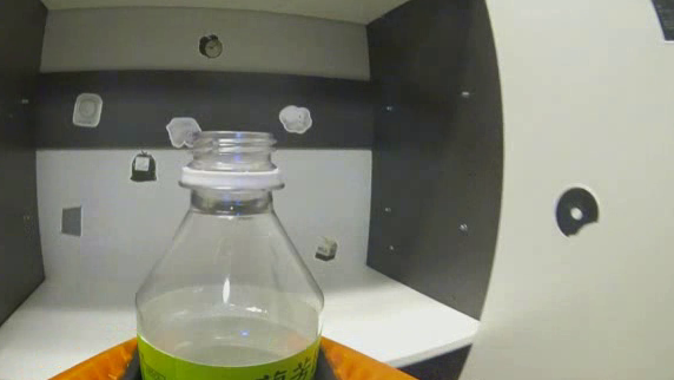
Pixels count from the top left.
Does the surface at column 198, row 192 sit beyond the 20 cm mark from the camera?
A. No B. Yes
A
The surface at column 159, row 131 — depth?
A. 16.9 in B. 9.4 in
A
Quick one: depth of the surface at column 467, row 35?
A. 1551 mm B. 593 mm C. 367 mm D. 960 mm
C
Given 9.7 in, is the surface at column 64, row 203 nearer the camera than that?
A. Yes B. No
B
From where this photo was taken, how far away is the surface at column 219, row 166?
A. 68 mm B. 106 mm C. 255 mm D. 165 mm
B
